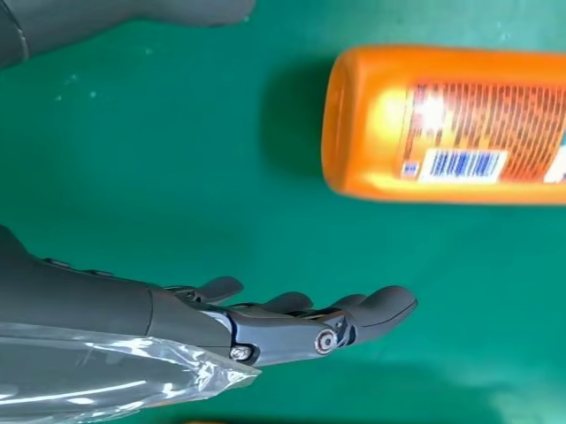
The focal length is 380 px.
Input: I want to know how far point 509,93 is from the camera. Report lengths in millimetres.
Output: roughly 159 mm
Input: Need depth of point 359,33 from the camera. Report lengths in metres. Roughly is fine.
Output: roughly 0.22 m
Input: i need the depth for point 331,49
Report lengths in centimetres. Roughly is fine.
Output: roughly 22 cm
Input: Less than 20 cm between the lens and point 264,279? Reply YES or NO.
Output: NO
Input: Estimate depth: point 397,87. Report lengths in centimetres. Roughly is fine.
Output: roughly 16 cm
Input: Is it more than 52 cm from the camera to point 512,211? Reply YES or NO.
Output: NO
